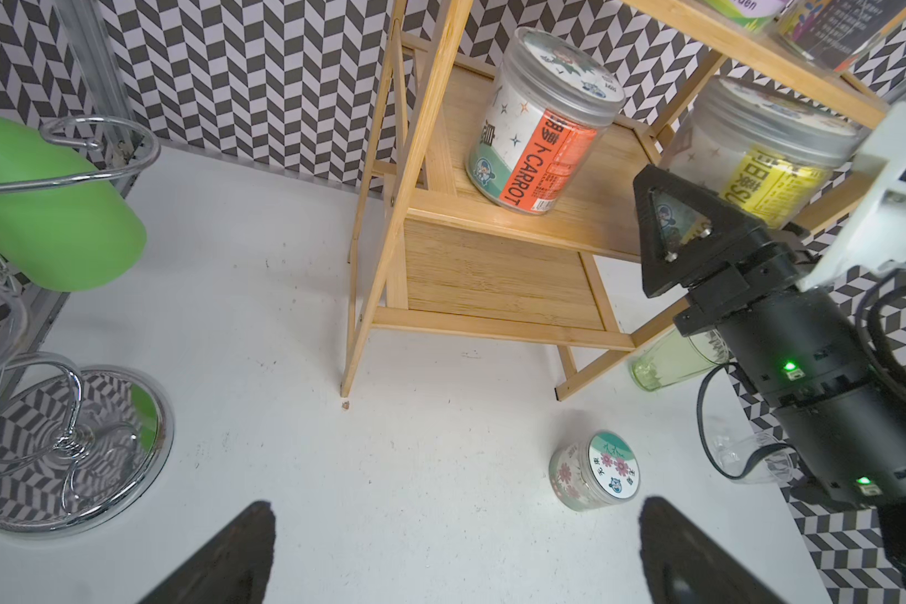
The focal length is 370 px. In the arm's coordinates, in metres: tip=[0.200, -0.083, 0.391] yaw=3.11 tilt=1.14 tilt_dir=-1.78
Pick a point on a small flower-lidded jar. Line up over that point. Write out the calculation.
Small flower-lidded jar: at (596, 472)
Spot straight below the gripper: (312, 570)
Gap right in the image ≈ 0.306 m
Gap up in the image ≈ 0.093 m
Image right, in the arm's axes = (cos(yaw), sin(yaw)) = (cos(3.11), sin(3.11)) = (-1.000, 0.032)
Image up, in the arm's axes = (-sin(yaw), cos(yaw)) = (-0.032, -1.000)
Move = gap right × image right + gap up × image up = 0.306 × (-1.000, 0.032) + 0.093 × (-0.032, -1.000) = (-0.309, -0.083) m
Goal = tip + move = (0.200, -0.083) + (-0.309, -0.083) = (-0.109, -0.166) m
Length of the move = √((-0.309)² + (-0.083)²) = 0.320 m
Lined up to begin with (within 0.02 m)? 0.320 ≥ 0.02, so no
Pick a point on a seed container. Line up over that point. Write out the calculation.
Seed container: at (761, 152)
Spot straight below the gripper: (312, 570)
Gap right in the image ≈ 0.194 m
Gap up in the image ≈ 0.186 m
Image right, in the arm's axes = (cos(yaw), sin(yaw)) = (cos(3.11), sin(3.11)) = (-1.000, 0.032)
Image up, in the arm's axes = (-sin(yaw), cos(yaw)) = (-0.032, -1.000)
Move = gap right × image right + gap up × image up = 0.194 × (-1.000, 0.032) + 0.186 × (-0.032, -1.000) = (-0.200, -0.180) m
Goal = tip + move = (0.200, -0.083) + (-0.200, -0.180) = (0.000, -0.263) m
Length of the move = √((-0.200)² + (-0.180)²) = 0.269 m
Lined up to begin with (within 0.02 m)? 0.269 ≥ 0.02, so no
